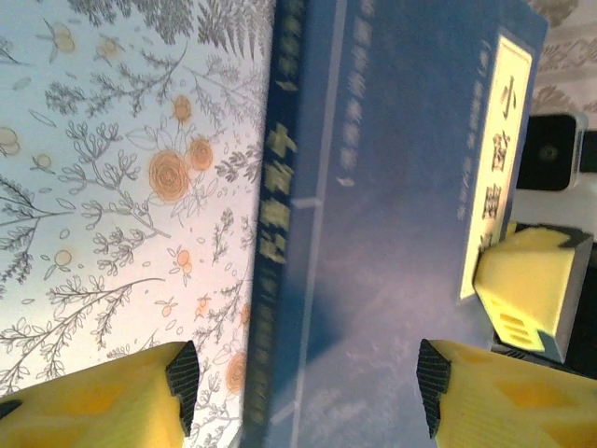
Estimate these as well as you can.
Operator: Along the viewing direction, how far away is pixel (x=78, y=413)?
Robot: approx. 0.065 m
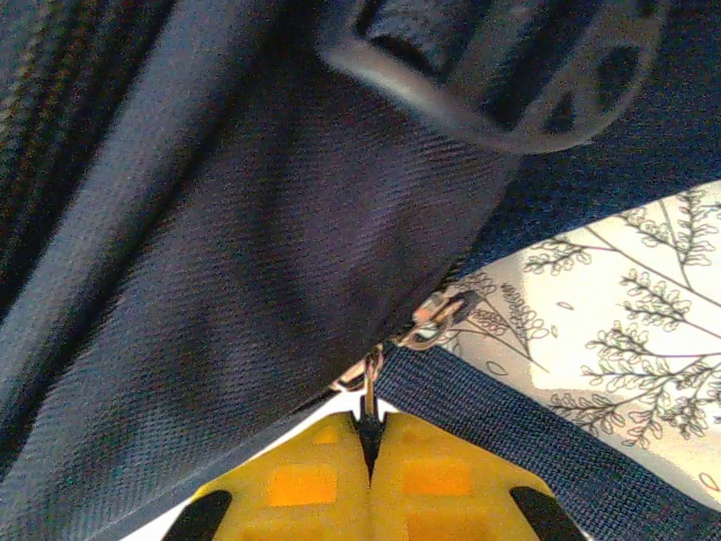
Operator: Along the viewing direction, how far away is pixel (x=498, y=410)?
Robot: approx. 0.130 m
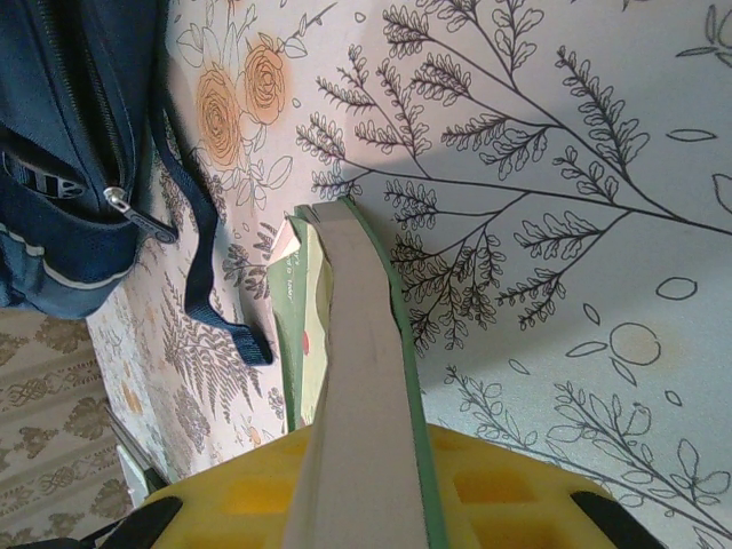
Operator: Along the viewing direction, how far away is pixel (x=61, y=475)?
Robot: approx. 0.643 m
